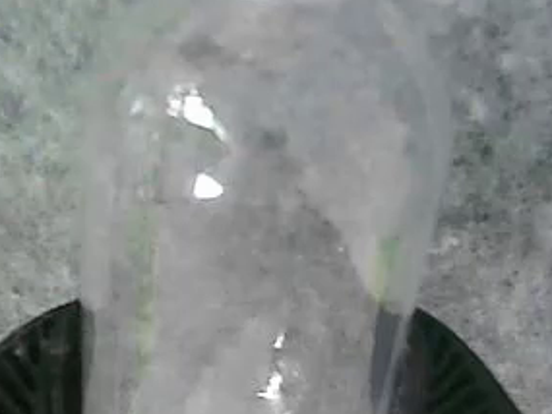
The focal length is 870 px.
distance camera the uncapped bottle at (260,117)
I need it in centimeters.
11.3 centimetres

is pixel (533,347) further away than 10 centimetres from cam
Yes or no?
Yes

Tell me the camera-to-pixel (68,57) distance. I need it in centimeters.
12.2 centimetres

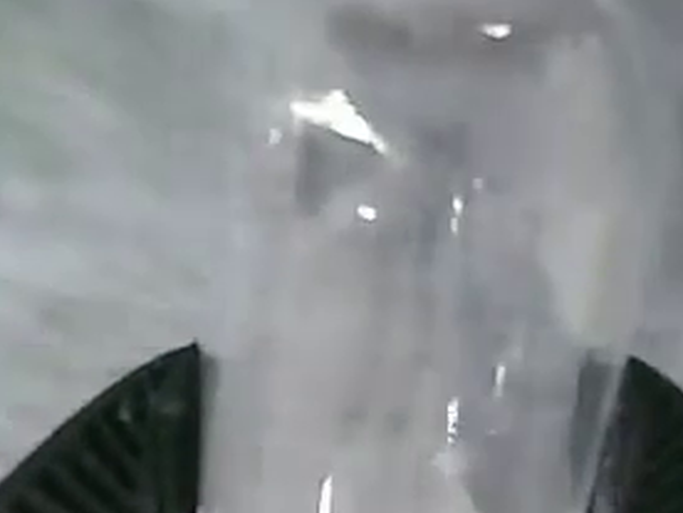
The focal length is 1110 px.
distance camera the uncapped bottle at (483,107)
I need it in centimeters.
11.4 centimetres

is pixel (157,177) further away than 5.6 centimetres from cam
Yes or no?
Yes

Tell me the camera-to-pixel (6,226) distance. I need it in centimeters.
13.5 centimetres

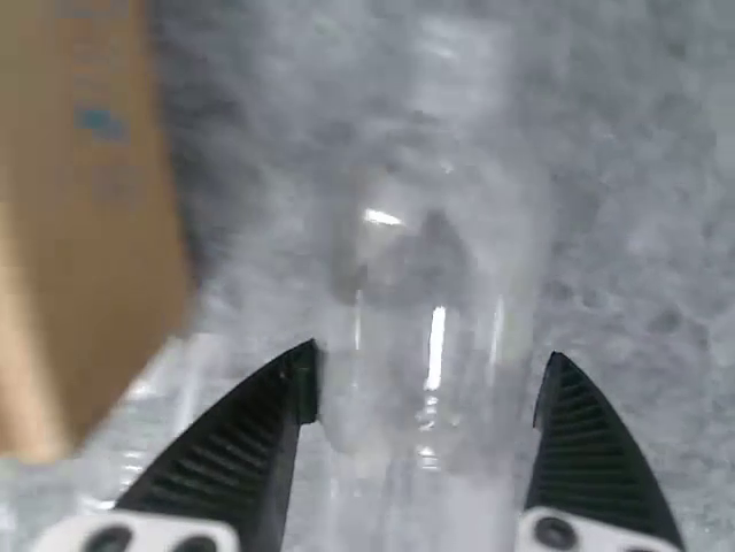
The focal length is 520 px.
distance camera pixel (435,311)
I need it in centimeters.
13.0 centimetres

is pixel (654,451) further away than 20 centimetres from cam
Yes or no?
No

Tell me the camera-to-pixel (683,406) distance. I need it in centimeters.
13.7 centimetres

